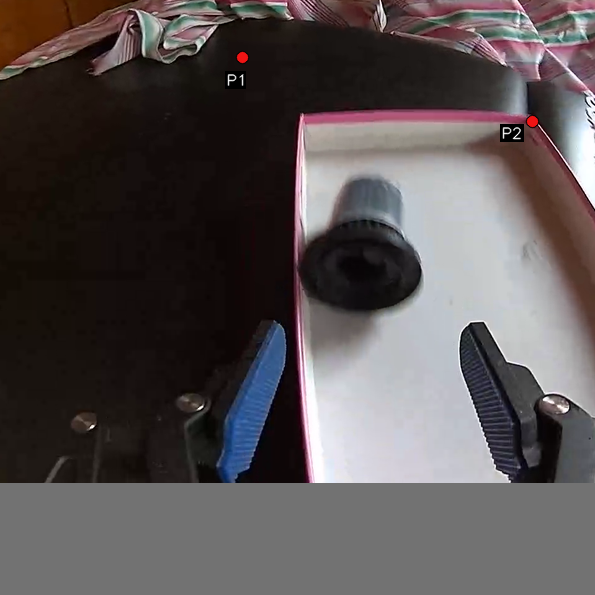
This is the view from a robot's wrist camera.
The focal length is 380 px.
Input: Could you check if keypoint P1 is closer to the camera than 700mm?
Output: Yes
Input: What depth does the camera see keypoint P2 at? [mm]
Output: 247mm
